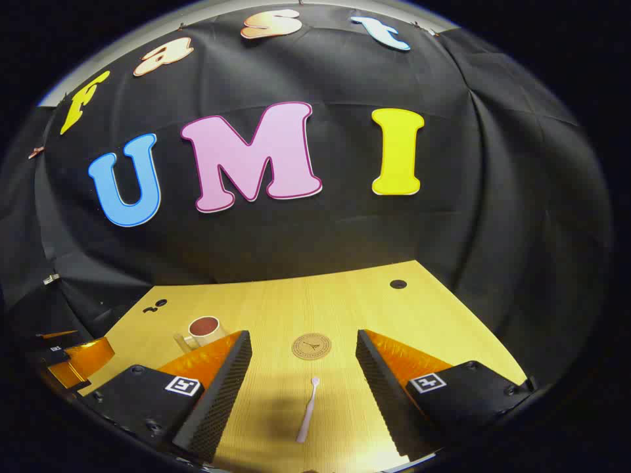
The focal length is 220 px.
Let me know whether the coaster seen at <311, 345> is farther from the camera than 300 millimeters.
Yes.

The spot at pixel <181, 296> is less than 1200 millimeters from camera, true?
Yes.

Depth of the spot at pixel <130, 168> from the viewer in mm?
415 millimeters.

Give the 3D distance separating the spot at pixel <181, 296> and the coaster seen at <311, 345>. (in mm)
499 millimeters.

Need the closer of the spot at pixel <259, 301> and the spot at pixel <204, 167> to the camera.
The spot at pixel <204, 167>.

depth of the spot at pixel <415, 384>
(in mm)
63 millimeters.

